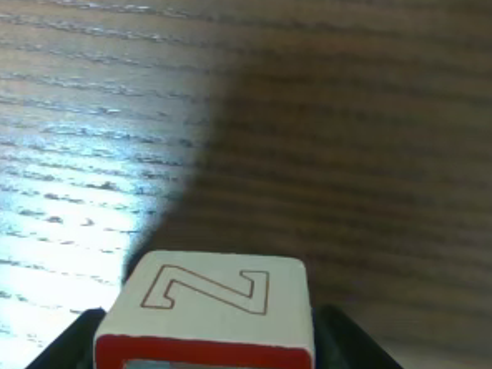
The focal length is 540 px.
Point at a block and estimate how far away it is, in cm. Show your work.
Location: (203, 338)
Opposite edges: (95, 352), (313, 352)
Span in the image = 313 − 95 = 218 px
Physical span ≈ 3.0 cm
Depth = focal length × physical span / span in the image = 540 × 3.0 / 218 = 7.4 cm
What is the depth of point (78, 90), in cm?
9.9
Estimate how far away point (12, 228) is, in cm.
10.6
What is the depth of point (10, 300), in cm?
10.9
